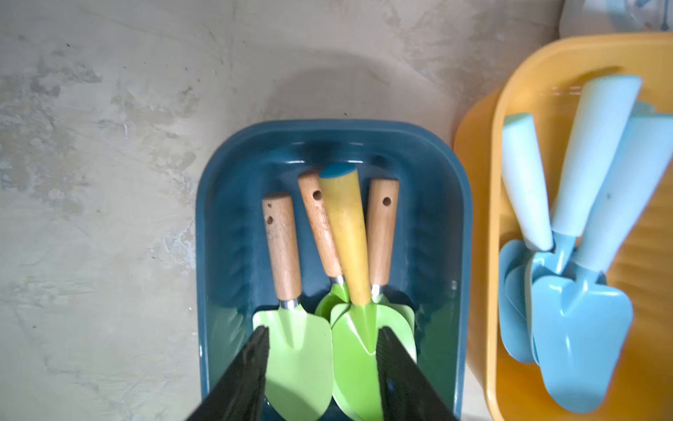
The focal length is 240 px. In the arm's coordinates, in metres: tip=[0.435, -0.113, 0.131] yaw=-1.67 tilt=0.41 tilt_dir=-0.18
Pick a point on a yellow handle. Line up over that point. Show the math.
Yellow handle: at (340, 185)
Spot straight below the gripper: (324, 267)
Gap right in the picture: about 0.009 m
Gap up in the picture: about 0.059 m
Picture right, in the arm's axes = (cos(yaw), sin(yaw)) = (cos(-1.67), sin(-1.67)) = (-0.099, -0.995)
Picture up, in the arm's axes = (-sin(yaw), cos(yaw)) = (0.995, -0.099)
Move = gap right * picture right + gap up * picture up = 0.009 * (-0.099, -0.995) + 0.059 * (0.995, -0.099) = (0.058, -0.015) m
Goal = tip + move = (0.435, -0.113) + (0.058, -0.015) = (0.493, -0.128) m
Distance to move = sqrt(0.058^2 + (-0.015)^2) = 0.060 m
Already lined up (within 0.02 m)? 0.060 >= 0.02, so no
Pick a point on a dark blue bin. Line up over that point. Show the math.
Dark blue bin: at (433, 285)
Spot straight below the gripper: (324, 267)
Gap right in the picture: about 0.079 m
Gap up in the picture: about -0.010 m
Picture right, in the arm's axes = (cos(yaw), sin(yaw)) = (cos(-1.67), sin(-1.67)) = (-0.099, -0.995)
Picture up, in the arm's axes = (-sin(yaw), cos(yaw)) = (0.995, -0.099)
Move = gap right * picture right + gap up * picture up = 0.079 * (-0.099, -0.995) + (-0.010) * (0.995, -0.099) = (-0.018, -0.078) m
Goal = tip + move = (0.435, -0.113) + (-0.018, -0.078) = (0.417, -0.191) m
Distance to move = sqrt((-0.018)^2 + (-0.078)^2) = 0.080 m
Already lined up (within 0.02 m)? 0.080 >= 0.02, so no
